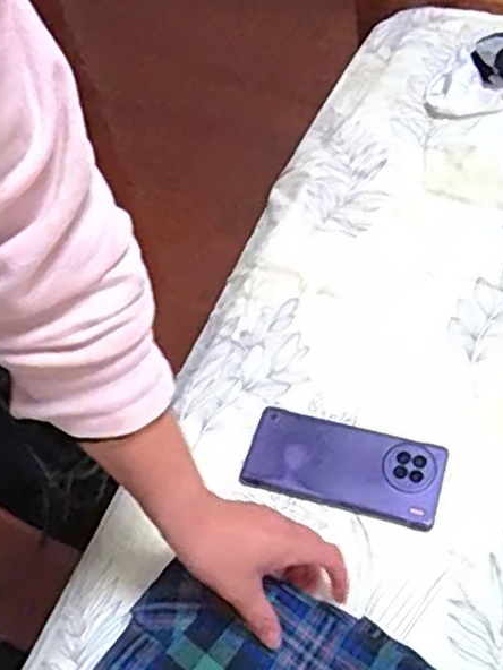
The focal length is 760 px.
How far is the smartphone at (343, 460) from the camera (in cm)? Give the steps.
Edges: (249, 446), (441, 491)
Physical size across the view ≈ 16.5 cm
Apparent size = √((441 - 249)² + (491 - 446)²) = 197 px
Depth = focal length × physical size / apparent size = 760 × 16.5 / 197 = 63.7 cm
